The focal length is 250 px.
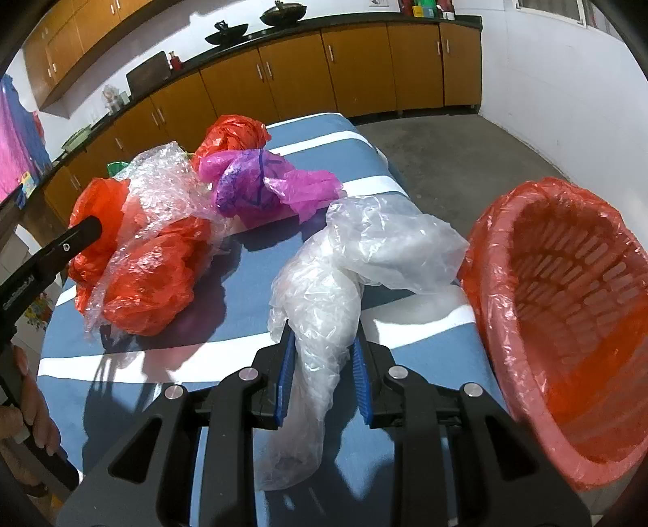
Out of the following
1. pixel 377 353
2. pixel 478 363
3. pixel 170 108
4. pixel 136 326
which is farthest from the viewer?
pixel 170 108

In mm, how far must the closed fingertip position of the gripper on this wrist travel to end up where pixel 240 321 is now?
63

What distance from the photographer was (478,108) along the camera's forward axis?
141.9 centimetres

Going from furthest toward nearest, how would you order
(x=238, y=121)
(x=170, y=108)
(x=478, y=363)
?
(x=170, y=108) > (x=238, y=121) > (x=478, y=363)

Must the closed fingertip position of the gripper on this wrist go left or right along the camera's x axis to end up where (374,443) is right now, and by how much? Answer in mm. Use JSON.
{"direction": "right", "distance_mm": 23}

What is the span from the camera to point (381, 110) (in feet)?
4.696

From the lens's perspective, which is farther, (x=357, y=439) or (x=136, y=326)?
(x=136, y=326)

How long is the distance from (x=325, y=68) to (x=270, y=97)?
1.250 ft

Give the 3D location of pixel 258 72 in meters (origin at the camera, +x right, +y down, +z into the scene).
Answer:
(-0.386, -1.136, 1.129)

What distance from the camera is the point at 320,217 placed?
0.660ft

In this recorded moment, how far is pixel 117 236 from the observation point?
132 mm

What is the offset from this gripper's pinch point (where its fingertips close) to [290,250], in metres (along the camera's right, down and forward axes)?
(-0.026, -0.046, 0.058)

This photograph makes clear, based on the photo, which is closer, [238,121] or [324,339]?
[324,339]

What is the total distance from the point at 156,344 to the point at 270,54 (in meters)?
1.576

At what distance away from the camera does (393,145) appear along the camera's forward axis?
4.133ft

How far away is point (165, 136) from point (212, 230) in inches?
67.05

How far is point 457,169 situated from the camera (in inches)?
40.60

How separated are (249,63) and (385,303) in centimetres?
159.3

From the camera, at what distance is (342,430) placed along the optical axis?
0.101 metres

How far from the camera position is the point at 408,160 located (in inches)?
44.97

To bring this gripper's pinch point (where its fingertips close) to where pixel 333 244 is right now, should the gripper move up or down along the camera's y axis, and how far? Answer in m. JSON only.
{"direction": "up", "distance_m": 0.045}

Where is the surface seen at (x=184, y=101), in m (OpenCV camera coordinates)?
(-0.880, -1.024, 1.147)

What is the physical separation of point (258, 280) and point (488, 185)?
1.153 m

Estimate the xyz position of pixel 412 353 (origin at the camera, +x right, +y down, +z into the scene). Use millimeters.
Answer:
(46, 46, 118)

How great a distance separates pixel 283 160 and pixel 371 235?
0.119 metres

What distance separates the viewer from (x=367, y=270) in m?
0.100

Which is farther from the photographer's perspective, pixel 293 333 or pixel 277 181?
pixel 277 181
